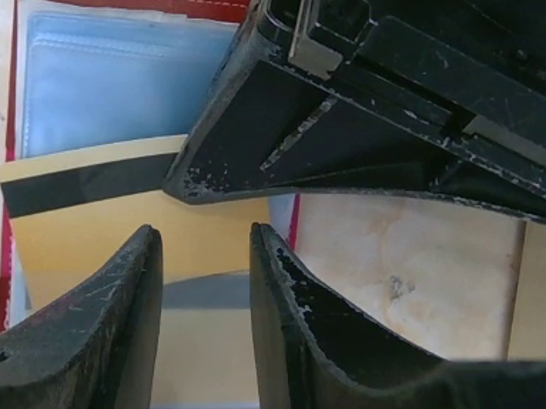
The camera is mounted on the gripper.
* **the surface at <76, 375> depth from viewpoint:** 0.064 metres.
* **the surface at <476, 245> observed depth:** 0.259 metres.
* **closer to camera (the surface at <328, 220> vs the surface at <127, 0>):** The surface at <127, 0>.
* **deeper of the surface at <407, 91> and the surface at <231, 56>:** The surface at <231, 56>.
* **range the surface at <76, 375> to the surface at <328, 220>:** 0.179 metres.
